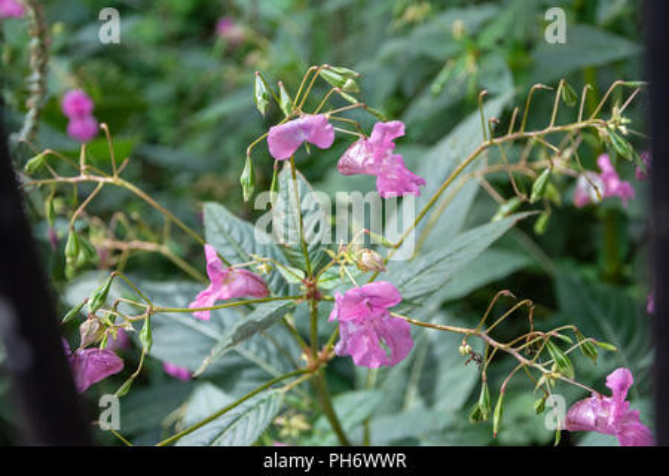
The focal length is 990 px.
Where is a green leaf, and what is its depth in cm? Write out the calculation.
Pixel: (445, 262)
Endpoints: (399, 289), (527, 214)
Size in pixels = sqrt((527 - 399)**2 + (289 - 214)**2) = 148 px
True size ~ 6.8 cm
Distance = focal length * true size / size in pixels = 990 * 6.8 / 148 = 45.5 cm
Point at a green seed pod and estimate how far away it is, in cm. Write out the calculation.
Pixel: (249, 179)
Endpoints: (247, 201), (249, 155)
Size in pixels = sqrt((249 - 247)**2 + (201 - 155)**2) = 46 px
True size ~ 1.9 cm
Distance = focal length * true size / size in pixels = 990 * 1.9 / 46 = 40.9 cm
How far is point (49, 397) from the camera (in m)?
0.282
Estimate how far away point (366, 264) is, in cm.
40.1
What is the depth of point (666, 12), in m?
0.280
